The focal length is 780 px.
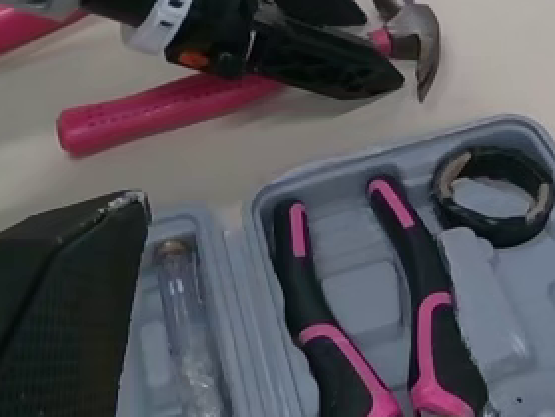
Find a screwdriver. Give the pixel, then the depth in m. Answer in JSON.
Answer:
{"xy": [194, 396], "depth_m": 0.245}

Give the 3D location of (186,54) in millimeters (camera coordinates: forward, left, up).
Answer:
(310, 35, 61)

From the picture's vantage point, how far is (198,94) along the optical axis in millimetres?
343

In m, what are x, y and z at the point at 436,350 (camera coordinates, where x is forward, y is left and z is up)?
(0.235, -0.048, -0.042)

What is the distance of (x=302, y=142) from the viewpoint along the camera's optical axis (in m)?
0.327

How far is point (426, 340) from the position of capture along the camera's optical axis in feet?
0.781

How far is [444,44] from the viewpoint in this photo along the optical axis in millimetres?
356

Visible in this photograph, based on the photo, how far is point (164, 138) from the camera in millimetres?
344

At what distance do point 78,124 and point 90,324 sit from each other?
0.884 ft

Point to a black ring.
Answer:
(492, 194)

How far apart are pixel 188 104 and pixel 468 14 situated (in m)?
0.142

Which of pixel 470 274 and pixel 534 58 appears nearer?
pixel 470 274

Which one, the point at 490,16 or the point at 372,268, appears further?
the point at 490,16

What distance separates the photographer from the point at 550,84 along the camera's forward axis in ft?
1.073

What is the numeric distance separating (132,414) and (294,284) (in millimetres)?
64

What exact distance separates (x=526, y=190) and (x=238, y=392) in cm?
12.6

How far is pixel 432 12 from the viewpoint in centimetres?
35.5

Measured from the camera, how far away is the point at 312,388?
0.786 feet

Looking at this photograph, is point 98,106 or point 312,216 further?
point 98,106
